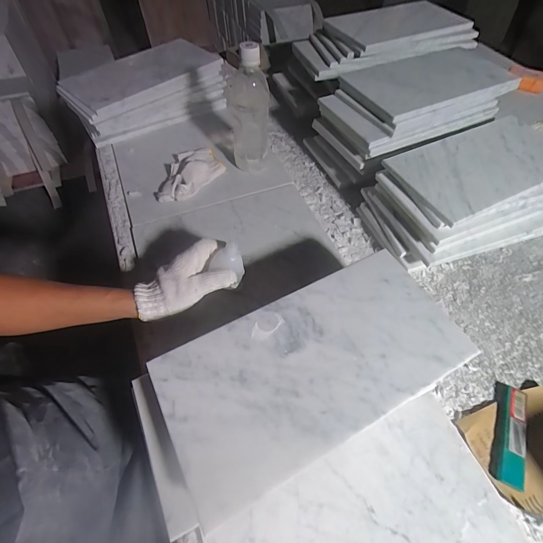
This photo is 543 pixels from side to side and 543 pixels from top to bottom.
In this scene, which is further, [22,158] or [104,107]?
[22,158]

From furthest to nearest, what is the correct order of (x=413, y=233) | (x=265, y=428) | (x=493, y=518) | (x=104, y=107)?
(x=104, y=107), (x=413, y=233), (x=493, y=518), (x=265, y=428)

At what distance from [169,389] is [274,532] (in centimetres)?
18.3

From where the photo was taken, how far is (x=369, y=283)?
0.363 meters

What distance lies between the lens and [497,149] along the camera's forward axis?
1.687 feet

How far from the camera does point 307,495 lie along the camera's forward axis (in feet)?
1.077

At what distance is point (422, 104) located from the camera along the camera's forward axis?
523mm

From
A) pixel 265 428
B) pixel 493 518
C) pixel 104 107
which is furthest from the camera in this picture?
pixel 104 107

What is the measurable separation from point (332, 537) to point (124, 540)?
0.794ft

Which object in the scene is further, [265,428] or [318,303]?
[318,303]

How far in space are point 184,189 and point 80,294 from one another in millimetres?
260

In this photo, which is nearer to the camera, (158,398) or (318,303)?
(158,398)

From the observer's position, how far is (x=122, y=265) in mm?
507

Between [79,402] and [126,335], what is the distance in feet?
0.722

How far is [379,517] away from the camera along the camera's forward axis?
1.050ft

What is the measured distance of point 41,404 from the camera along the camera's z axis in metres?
0.389

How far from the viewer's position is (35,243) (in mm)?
1614

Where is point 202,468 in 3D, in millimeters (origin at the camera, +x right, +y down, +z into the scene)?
(-57, 162, 256)

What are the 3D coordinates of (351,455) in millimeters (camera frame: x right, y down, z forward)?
(89, 205, 346)

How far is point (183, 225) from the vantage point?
21.03 inches

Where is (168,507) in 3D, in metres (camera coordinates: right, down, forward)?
(-0.093, 0.213, 0.281)

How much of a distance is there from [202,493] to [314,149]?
0.621 metres

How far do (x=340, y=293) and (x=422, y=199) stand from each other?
21.1 centimetres
